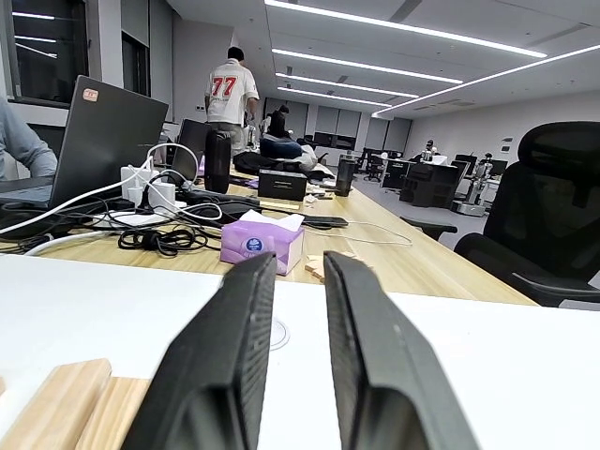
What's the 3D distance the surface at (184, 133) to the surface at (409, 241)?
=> It's about 30.9 inches.
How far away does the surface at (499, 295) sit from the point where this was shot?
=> Maybe 19.7 inches.
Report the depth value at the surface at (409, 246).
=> It's roughly 27.8 inches from the lens.
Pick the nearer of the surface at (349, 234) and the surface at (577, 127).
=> The closer one is the surface at (349, 234).
